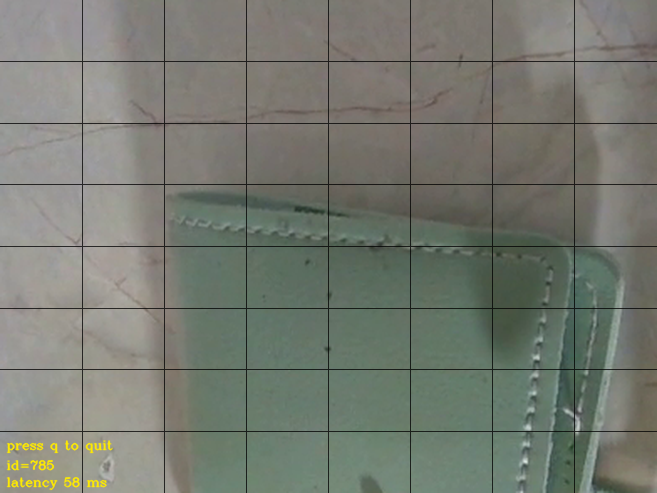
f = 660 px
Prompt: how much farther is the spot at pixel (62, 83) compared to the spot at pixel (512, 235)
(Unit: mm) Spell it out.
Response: fifty-six millimetres

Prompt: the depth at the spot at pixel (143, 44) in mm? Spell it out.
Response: one hundred thirty-six millimetres

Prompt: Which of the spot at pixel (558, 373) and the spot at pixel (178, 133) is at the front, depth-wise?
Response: the spot at pixel (558, 373)

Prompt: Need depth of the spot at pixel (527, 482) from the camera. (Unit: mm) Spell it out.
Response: ninety-seven millimetres

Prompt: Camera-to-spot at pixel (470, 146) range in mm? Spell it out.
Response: one hundred five millimetres

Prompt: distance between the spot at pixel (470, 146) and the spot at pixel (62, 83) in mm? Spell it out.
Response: ninety-three millimetres

